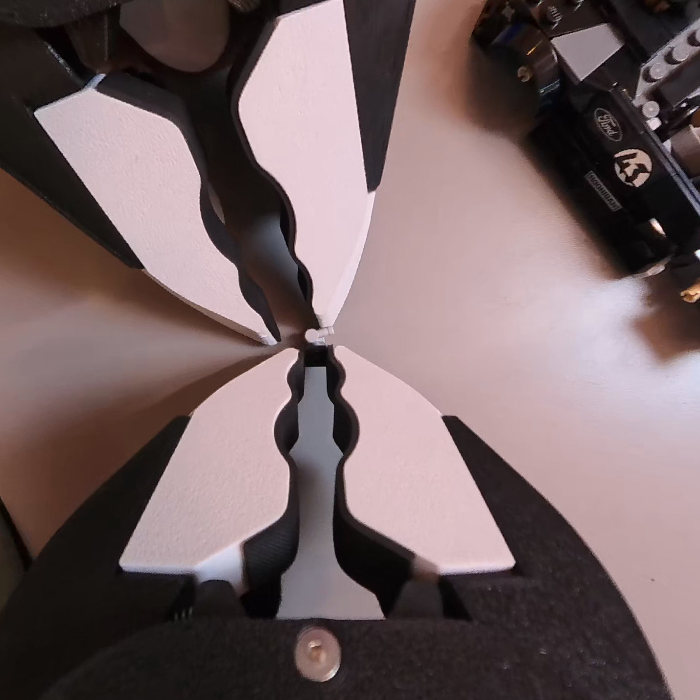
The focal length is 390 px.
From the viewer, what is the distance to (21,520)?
15.4 centimetres

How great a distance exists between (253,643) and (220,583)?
1.2 cm

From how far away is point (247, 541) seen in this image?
6.3 cm

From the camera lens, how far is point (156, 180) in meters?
0.094

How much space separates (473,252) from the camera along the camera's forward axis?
0.525 feet

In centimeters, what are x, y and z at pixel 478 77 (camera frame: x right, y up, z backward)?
(4.7, 10.0, -15.9)

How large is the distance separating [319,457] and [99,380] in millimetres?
97

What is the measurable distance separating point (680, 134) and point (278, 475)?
0.178m

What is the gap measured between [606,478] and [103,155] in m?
0.198

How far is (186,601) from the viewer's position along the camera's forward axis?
5.6cm

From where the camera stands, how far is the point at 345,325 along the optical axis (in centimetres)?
15.8

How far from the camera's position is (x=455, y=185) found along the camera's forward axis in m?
0.159

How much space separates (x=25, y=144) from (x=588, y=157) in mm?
168

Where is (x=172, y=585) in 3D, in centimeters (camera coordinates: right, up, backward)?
(-2.8, -3.7, -5.6)

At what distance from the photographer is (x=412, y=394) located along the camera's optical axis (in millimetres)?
104

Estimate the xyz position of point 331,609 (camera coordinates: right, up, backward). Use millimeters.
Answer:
(-8, -111, -159)

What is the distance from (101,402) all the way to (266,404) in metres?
0.101

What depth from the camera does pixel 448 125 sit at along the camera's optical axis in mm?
159
